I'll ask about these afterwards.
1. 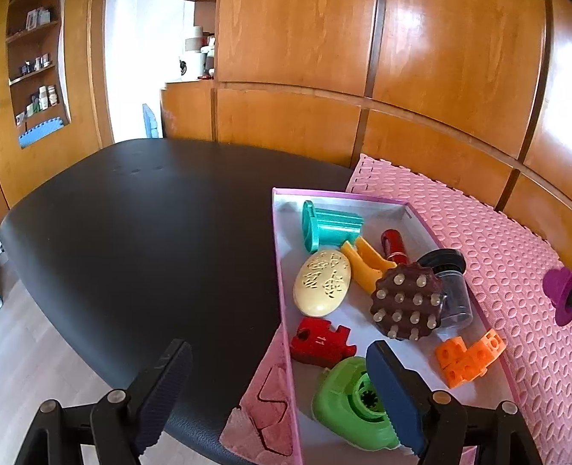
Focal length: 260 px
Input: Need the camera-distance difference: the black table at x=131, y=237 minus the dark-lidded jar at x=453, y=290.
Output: ~0.134 m.
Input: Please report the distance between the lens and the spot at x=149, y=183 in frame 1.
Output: ~0.461 m.
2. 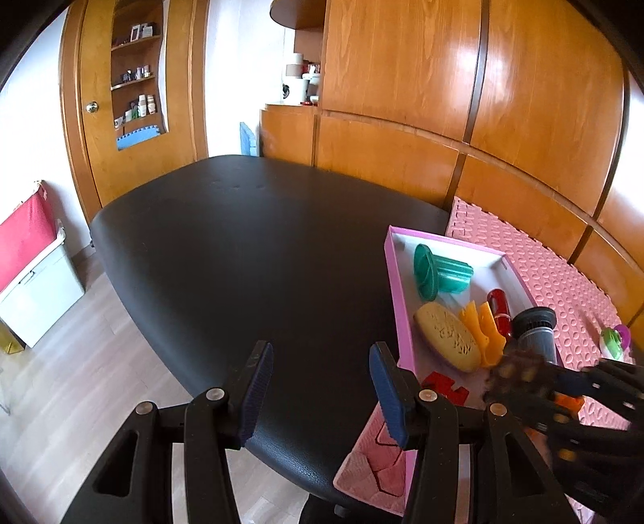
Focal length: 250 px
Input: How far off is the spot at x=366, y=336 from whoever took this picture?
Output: ~0.236 m.
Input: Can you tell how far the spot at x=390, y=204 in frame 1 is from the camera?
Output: ~0.334 m.
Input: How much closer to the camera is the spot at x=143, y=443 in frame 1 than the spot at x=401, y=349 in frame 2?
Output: 0.131 m.
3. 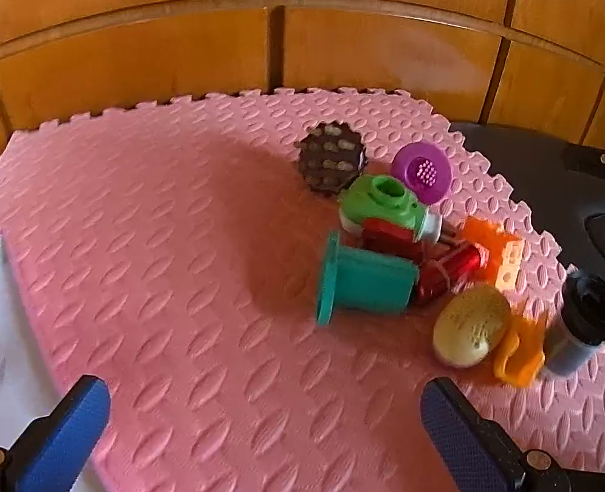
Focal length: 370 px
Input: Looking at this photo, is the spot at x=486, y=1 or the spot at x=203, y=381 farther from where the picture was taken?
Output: The spot at x=486, y=1.
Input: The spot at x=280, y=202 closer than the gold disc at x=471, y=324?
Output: No.
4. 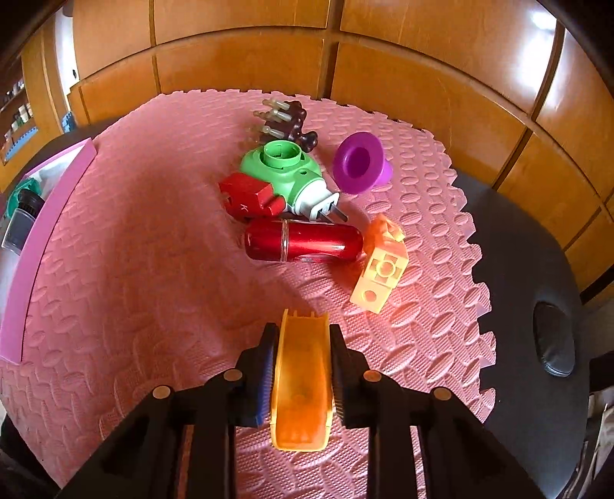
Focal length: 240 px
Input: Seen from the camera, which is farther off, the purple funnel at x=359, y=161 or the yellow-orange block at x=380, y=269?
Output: The purple funnel.
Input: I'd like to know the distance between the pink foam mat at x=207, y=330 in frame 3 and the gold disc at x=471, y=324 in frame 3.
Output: ~0.164 m.
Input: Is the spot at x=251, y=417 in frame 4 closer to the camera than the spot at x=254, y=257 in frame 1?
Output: Yes.
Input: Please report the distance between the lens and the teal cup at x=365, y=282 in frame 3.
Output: ~0.229 m.
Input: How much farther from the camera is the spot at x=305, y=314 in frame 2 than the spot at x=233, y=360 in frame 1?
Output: 0.066 m.
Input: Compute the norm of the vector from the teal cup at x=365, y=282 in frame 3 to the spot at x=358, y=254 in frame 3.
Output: ~0.018 m.
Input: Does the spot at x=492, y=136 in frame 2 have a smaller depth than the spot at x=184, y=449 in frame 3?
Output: No.
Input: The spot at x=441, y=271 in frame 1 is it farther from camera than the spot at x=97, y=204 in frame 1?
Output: No.
